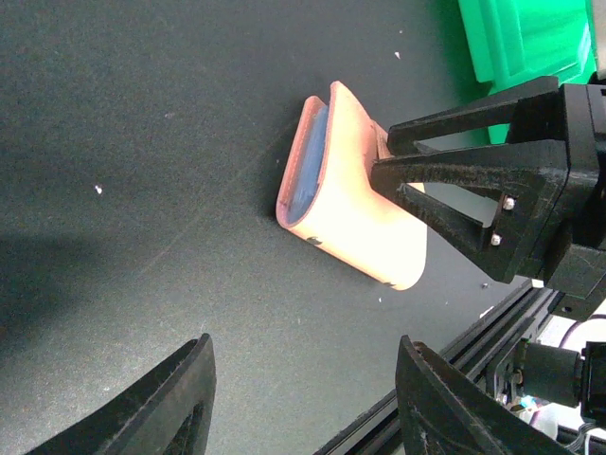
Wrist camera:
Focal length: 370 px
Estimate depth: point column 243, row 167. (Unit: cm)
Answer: Approximately 15 centimetres.
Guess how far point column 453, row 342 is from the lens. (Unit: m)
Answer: 0.33 metres from the camera.
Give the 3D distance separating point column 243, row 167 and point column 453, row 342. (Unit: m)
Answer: Estimated: 0.26 metres.
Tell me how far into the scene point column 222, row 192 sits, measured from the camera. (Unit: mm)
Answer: 147 millimetres, roughly.
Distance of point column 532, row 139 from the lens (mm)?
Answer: Approximately 172 millimetres.
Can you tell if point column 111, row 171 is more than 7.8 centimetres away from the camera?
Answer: yes
